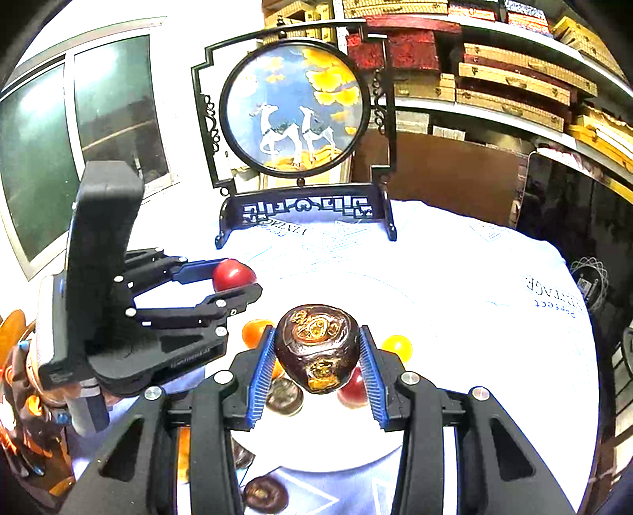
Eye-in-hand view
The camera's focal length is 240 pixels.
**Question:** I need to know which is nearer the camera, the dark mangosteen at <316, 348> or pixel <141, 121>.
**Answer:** The dark mangosteen at <316, 348>.

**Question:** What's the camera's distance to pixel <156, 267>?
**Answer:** 15.9 centimetres.

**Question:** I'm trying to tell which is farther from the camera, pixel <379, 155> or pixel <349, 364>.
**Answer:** Pixel <379, 155>.

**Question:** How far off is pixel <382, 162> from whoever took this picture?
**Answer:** 109.3 centimetres.

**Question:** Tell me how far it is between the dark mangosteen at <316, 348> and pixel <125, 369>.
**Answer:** 9.1 centimetres.

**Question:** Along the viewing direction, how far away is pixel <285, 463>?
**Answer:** 15.1 centimetres.

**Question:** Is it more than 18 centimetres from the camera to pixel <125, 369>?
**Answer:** No.

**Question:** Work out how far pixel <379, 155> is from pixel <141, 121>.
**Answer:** 133.1 centimetres.

